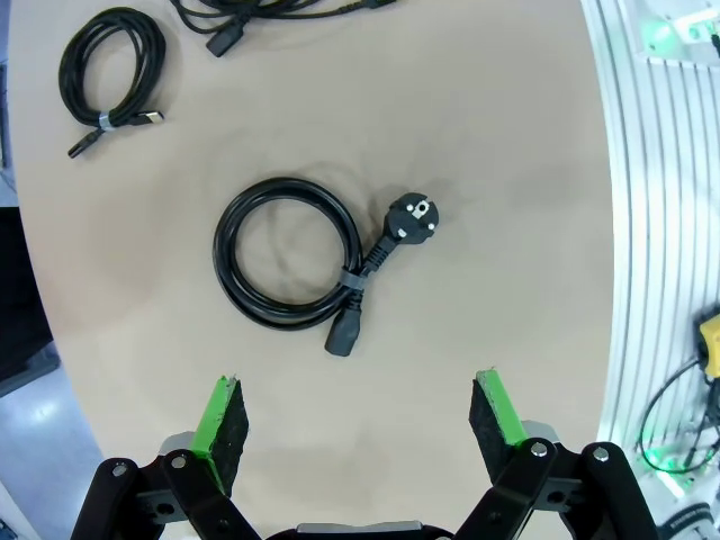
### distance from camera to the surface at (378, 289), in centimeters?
About 33.5cm from the camera.

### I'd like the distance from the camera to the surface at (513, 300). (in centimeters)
Looks like 32.7cm.

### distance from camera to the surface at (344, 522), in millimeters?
Maybe 414mm.

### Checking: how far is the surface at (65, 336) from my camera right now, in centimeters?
Roughly 38.6cm from the viewpoint.

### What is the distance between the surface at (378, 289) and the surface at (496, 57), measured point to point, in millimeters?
Looks like 213mm.

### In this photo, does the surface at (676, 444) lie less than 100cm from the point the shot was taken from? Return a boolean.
true

